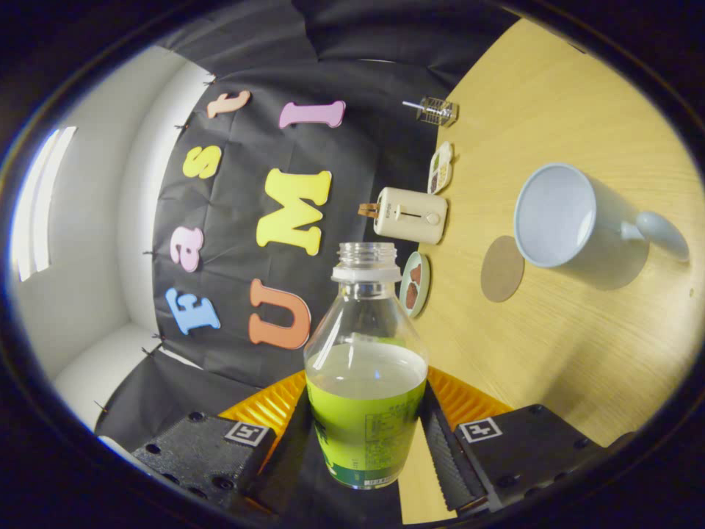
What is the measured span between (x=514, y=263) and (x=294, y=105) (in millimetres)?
1085

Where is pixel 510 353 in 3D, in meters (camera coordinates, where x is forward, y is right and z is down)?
(0.224, 0.193, 0.126)

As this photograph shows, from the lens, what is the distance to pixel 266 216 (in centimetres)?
89.3

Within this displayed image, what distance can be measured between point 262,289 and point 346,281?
3.014ft

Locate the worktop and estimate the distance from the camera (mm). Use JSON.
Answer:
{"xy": [553, 353], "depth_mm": 150}

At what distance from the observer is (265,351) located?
971mm

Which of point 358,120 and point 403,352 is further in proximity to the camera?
point 358,120

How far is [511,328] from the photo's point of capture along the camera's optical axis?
0.240m

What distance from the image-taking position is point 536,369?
0.166 metres

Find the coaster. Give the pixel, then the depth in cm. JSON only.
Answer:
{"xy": [502, 270], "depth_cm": 29.2}

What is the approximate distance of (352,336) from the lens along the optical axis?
3.90 inches

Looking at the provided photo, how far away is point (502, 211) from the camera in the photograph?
31.2 centimetres

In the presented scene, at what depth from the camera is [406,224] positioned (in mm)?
539

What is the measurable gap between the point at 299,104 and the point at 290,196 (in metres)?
0.514

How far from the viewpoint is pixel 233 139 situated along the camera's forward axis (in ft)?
2.817

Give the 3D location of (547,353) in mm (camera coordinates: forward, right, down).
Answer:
(160, 195, 102)

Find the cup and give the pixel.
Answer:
(573, 220)

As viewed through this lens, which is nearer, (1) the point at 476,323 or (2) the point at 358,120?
(1) the point at 476,323

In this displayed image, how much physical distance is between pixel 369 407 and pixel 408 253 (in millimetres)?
775

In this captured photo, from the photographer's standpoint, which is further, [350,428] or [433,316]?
[433,316]

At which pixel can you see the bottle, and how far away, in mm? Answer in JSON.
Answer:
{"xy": [366, 367], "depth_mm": 92}
